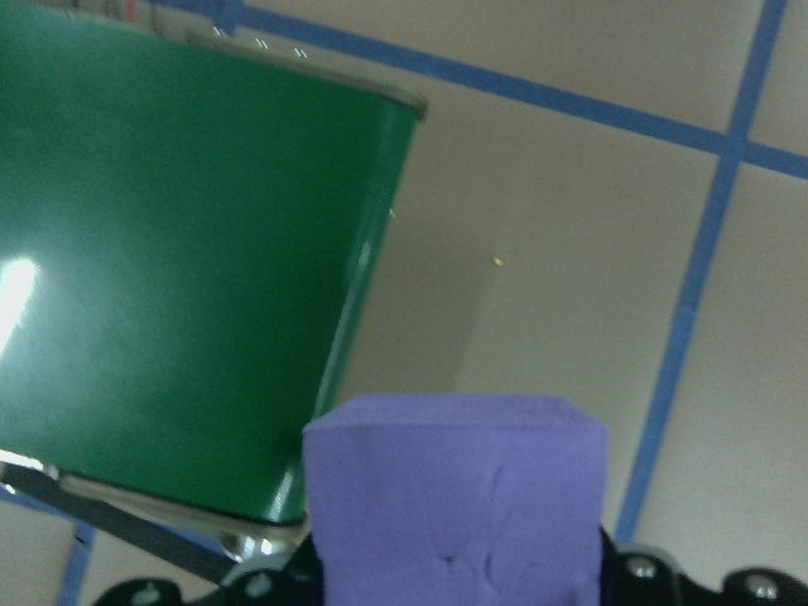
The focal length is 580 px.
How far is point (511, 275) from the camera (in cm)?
26.6
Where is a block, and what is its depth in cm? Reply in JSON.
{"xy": [457, 499], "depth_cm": 11.0}
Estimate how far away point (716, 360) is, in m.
0.268
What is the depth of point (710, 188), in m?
0.269
